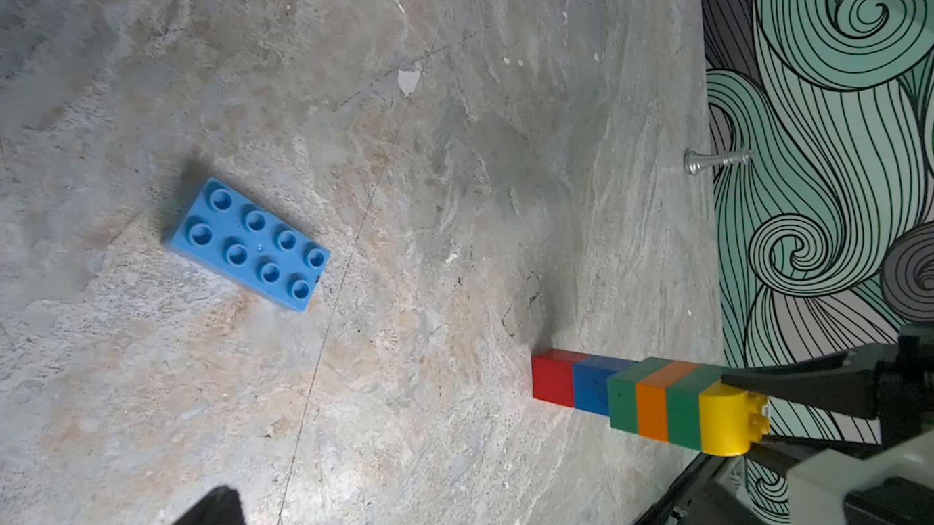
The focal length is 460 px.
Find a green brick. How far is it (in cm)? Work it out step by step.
Location: (625, 381)
Opposite edges: (612, 427), (645, 359)
Size in pixels = sqrt((645 - 612)**2 + (427 - 359)**2) = 76 px
Actual size ~ 4.9 cm
Depth = focal length * actual size / size in pixels = 460 * 4.9 / 76 = 29.7 cm
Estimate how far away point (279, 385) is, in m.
0.231
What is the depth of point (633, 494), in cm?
47.9
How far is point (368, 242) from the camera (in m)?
0.269
